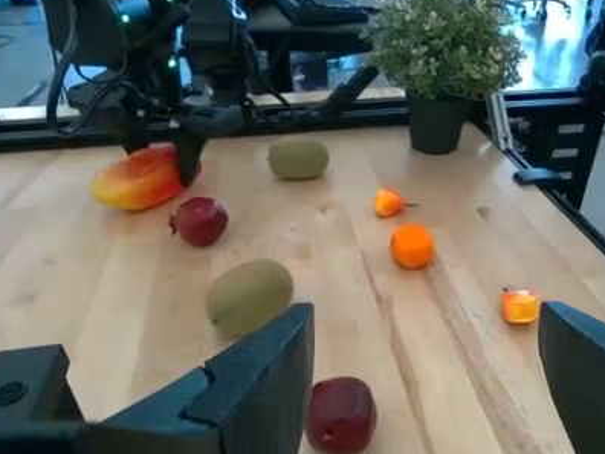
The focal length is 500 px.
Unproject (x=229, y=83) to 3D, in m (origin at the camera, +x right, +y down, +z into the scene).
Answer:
(-0.097, -0.199, 0.712)

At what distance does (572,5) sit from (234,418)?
19.700 feet

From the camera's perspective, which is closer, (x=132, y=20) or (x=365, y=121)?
(x=132, y=20)

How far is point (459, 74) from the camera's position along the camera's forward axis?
0.537m

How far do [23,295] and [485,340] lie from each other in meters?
0.387

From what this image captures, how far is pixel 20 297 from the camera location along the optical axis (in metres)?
0.457

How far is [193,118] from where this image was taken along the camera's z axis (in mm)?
510

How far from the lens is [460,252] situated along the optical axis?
459 millimetres

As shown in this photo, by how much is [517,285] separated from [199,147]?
14.33 inches

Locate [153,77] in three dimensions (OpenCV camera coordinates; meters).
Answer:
(-0.141, -0.144, 0.505)

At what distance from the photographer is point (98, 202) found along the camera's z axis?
21.86 inches

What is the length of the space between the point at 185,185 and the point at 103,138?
8.16 inches

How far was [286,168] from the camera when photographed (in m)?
0.595

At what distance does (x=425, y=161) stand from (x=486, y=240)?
188 mm

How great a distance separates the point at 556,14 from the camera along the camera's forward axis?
4.789m

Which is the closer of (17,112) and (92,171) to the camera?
(92,171)

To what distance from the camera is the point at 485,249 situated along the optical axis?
0.461 meters

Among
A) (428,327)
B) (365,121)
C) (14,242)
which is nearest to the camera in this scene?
(428,327)

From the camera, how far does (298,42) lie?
1.057 m

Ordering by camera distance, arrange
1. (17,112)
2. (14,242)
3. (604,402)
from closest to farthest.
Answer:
(604,402) → (14,242) → (17,112)

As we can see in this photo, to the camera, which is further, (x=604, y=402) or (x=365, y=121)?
(x=365, y=121)

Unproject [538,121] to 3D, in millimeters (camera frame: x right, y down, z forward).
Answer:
(374, -168, 739)

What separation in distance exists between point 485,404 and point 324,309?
0.148 m
